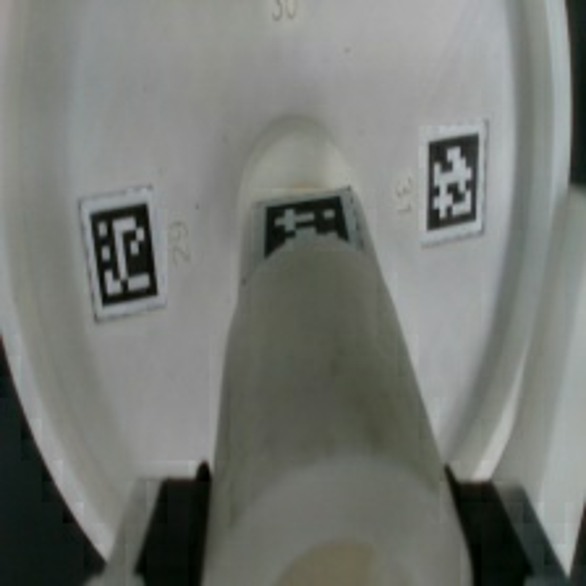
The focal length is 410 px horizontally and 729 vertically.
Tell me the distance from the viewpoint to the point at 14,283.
5.6 inches

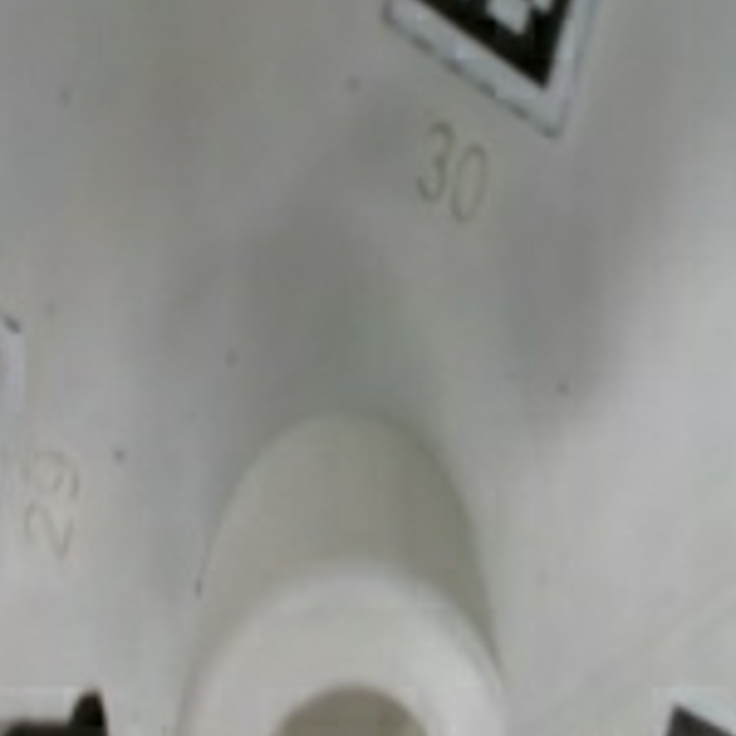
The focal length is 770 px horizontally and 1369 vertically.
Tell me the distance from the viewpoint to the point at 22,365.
4.1 inches

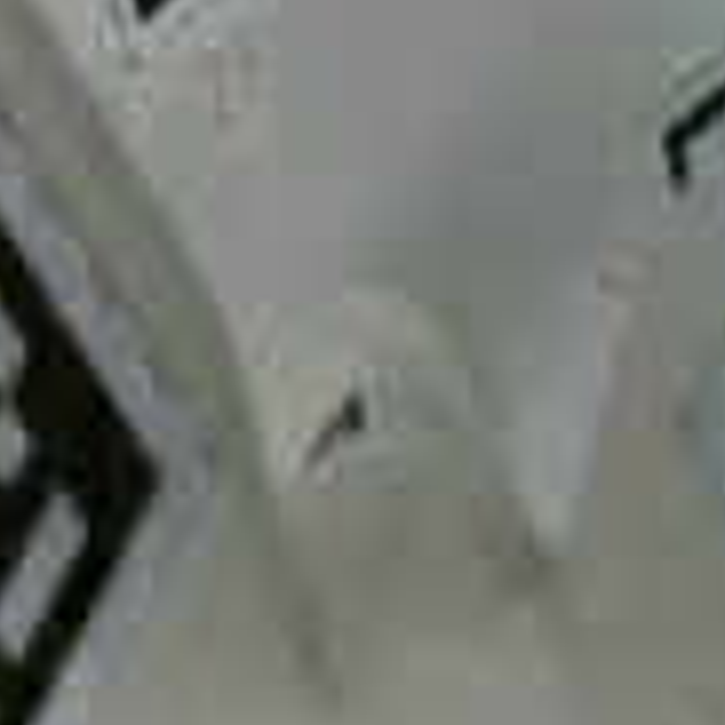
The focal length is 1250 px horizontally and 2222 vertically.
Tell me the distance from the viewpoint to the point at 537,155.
7.4 inches

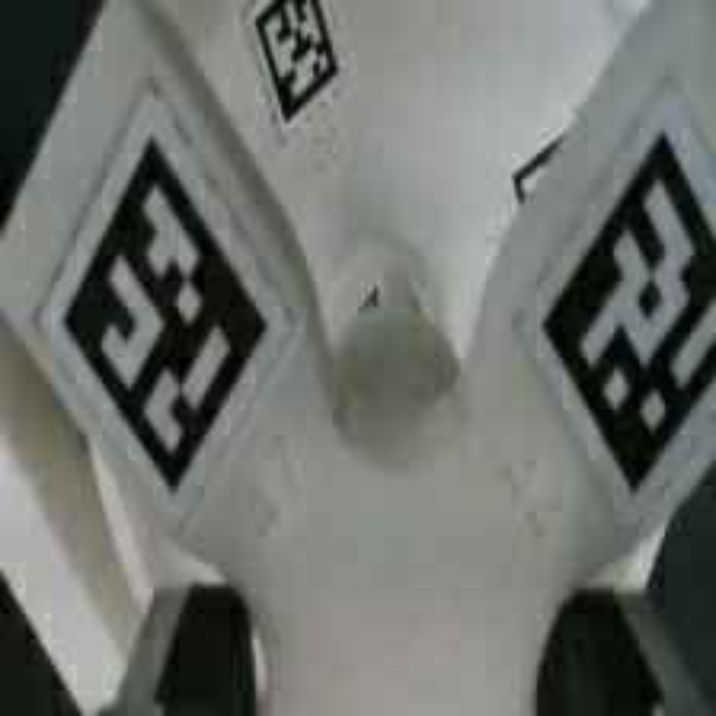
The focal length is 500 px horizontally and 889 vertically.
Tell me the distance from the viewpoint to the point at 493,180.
5.4 inches

